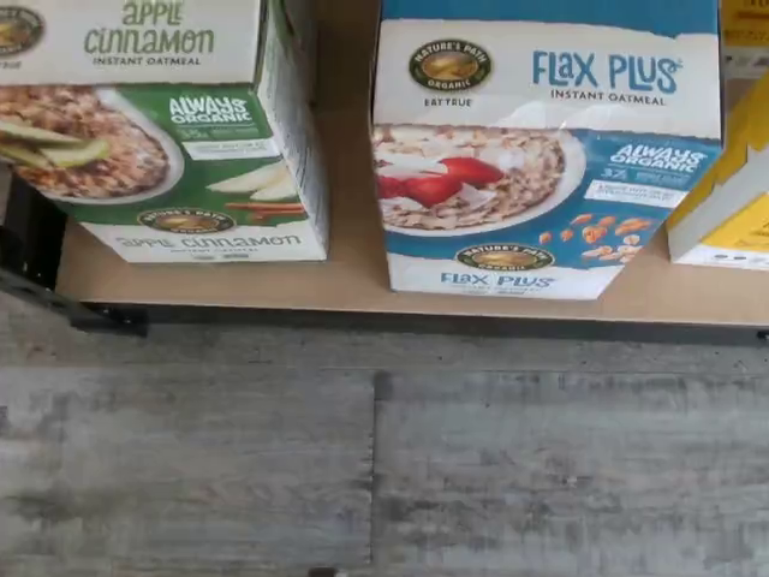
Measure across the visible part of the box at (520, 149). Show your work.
Physical span: about 12.1 cm
Edges: (375, 149), (720, 149)
Apparent span = 720 - 375 = 345 px
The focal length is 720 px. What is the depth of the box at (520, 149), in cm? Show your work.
Depth = focal length * physical span / apparent span = 720 * 12.1 / 345 = 25.3 cm
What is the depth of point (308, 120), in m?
0.374
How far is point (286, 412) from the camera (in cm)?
52.0
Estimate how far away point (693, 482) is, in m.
0.496
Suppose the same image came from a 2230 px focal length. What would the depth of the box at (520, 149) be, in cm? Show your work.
Depth = focal length * physical span / apparent span = 2230 * 12.1 / 345 = 78.2 cm
